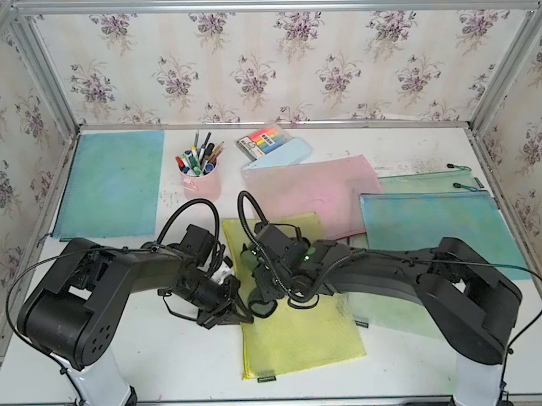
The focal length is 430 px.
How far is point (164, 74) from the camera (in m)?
1.147
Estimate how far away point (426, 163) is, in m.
1.154
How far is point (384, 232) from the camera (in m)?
1.004
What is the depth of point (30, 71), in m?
1.066
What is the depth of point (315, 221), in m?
1.027
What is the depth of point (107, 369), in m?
0.574
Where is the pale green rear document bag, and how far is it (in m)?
(450, 182), 1.106 m
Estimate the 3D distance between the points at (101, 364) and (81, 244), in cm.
16.6
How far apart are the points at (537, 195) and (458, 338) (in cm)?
72.1
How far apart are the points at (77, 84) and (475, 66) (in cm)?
108.0
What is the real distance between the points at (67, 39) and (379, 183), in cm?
86.6
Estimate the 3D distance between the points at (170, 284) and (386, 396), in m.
0.463
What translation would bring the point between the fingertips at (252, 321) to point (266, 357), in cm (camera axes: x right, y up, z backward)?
2.8, -5.8, 3.5
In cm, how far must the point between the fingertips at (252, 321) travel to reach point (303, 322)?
10.2
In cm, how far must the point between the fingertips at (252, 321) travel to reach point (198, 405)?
18.0
